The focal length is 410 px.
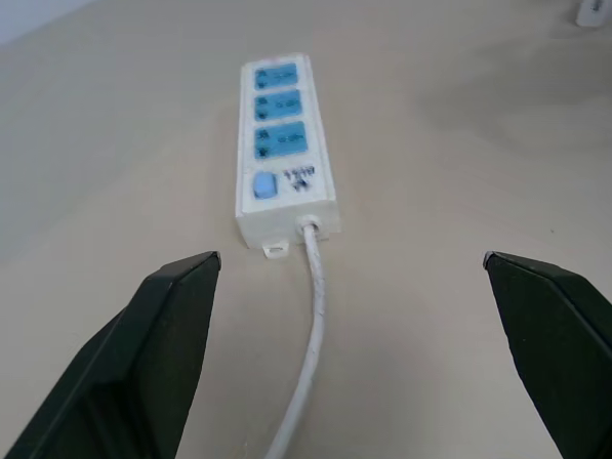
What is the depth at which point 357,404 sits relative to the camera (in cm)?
17.5

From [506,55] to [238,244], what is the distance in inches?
10.72

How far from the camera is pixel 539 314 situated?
0.078 m

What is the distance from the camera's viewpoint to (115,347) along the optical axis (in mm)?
63

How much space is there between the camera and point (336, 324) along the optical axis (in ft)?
0.666

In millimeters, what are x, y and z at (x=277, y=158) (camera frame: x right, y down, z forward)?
(-17, -42, 237)

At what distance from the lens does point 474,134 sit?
276 mm

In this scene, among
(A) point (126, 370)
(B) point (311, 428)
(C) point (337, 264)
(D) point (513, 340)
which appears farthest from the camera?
(C) point (337, 264)

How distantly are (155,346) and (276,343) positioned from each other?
142 millimetres

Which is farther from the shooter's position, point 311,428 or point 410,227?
point 410,227

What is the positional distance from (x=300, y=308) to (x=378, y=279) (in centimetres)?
4.5

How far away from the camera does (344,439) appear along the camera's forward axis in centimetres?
16.8

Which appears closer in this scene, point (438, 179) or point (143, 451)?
point (143, 451)

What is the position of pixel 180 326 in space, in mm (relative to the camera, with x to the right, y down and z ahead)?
(-23, 18, 75)

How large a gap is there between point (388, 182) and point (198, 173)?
0.135m

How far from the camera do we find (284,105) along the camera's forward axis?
10.52 inches

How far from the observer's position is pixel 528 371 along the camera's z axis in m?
0.083

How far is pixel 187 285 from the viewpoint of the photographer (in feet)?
0.262

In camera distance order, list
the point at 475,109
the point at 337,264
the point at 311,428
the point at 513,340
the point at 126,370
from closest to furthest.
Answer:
the point at 126,370, the point at 513,340, the point at 311,428, the point at 337,264, the point at 475,109

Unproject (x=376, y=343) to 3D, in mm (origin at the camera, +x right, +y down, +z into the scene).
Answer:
(34, 55, 192)

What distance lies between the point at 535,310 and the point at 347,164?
0.205 meters

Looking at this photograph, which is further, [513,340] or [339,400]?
[339,400]

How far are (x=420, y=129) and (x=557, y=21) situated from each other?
197mm
